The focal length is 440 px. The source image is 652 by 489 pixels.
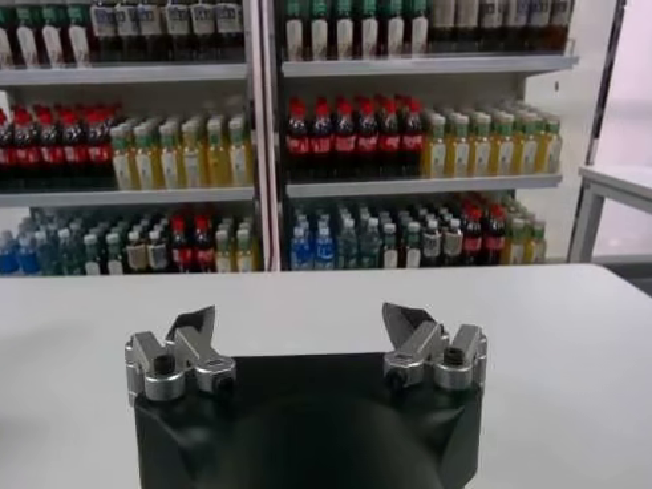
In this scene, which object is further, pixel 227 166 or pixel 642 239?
pixel 642 239

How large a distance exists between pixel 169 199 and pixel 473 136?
0.972 metres

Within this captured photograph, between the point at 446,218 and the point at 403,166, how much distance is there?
0.244 metres

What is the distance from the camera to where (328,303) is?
514 mm

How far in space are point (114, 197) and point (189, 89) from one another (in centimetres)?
51.0

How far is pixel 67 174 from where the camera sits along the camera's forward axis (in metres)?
1.364

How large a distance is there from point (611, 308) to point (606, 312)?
1.5cm

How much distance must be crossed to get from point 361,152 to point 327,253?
1.121ft

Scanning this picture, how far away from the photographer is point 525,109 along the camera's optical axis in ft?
4.914

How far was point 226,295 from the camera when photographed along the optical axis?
53.1cm

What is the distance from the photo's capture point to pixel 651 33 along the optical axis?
1.942 meters

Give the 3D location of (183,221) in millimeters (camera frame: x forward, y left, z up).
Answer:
(1458, 477, 78)

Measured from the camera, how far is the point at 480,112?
4.837 feet

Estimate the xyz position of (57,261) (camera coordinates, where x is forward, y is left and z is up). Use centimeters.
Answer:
(141.8, 88.9, -5.5)

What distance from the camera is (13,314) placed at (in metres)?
0.489

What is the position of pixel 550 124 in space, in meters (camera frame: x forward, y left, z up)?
(1.394, -0.698, 0.374)

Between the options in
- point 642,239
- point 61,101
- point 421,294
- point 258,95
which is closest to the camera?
point 421,294

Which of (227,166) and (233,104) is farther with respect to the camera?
(233,104)

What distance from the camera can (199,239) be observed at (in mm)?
1428

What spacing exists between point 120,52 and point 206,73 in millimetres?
271

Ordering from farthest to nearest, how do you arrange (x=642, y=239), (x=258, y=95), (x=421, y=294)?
(x=642, y=239) → (x=258, y=95) → (x=421, y=294)

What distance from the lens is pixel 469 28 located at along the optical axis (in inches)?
52.18

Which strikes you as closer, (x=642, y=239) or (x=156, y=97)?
(x=156, y=97)
